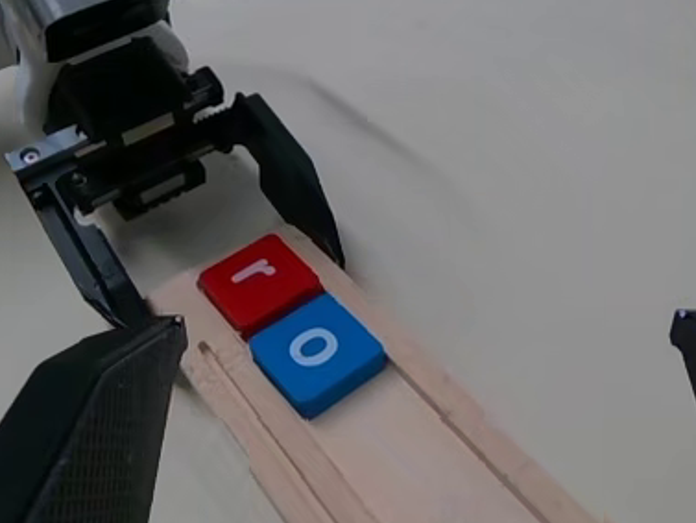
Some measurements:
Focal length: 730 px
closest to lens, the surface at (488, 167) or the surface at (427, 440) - The surface at (427, 440).
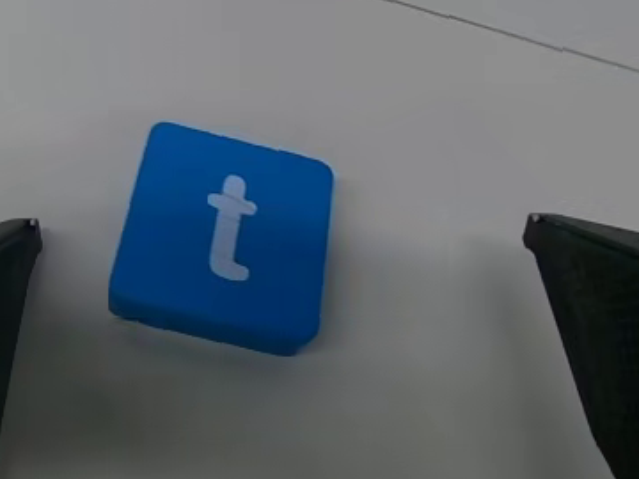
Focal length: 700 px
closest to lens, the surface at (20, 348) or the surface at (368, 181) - The surface at (20, 348).
